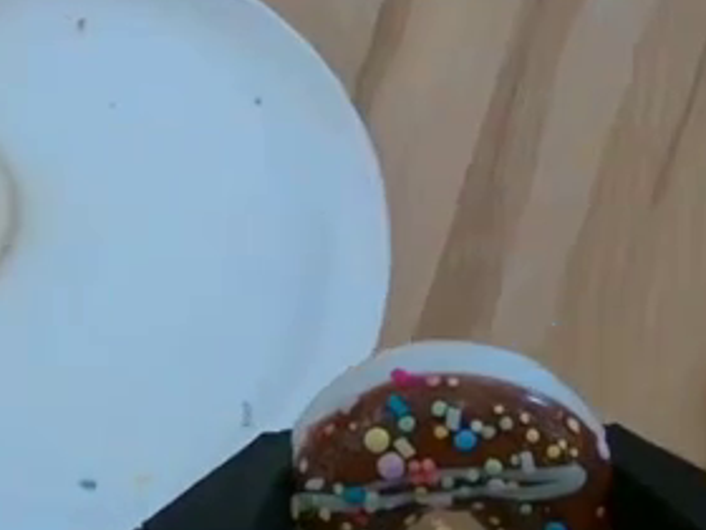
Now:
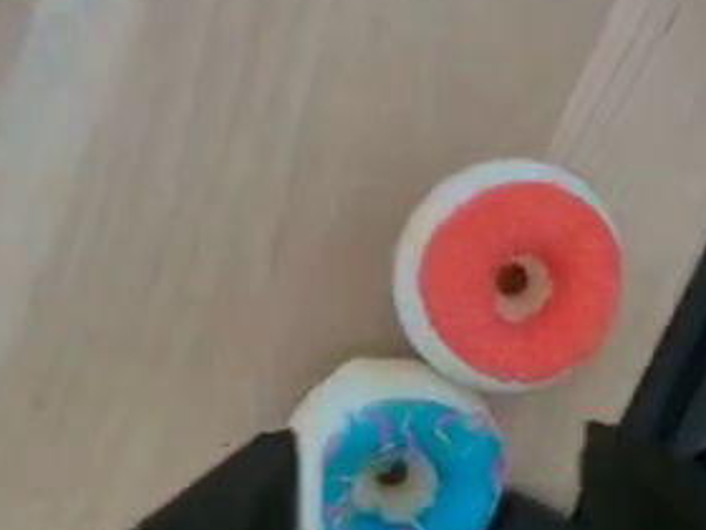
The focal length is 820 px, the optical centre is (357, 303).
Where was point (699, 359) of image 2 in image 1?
out of view
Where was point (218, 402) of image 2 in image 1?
hidden
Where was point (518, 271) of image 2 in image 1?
out of view
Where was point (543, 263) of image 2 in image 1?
out of view
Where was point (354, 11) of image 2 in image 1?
[678, 269]
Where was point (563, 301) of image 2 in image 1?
out of view
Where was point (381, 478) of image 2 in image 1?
out of view
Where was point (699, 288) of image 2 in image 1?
out of view
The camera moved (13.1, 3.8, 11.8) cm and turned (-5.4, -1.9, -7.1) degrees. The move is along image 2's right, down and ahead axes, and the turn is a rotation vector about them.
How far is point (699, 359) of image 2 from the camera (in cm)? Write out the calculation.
In image 1: out of view, so can't triangulate
Depth ≈ 19.2 cm
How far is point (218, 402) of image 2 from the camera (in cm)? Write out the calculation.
In image 1: hidden, so can't triangulate
Depth ≈ 18.9 cm
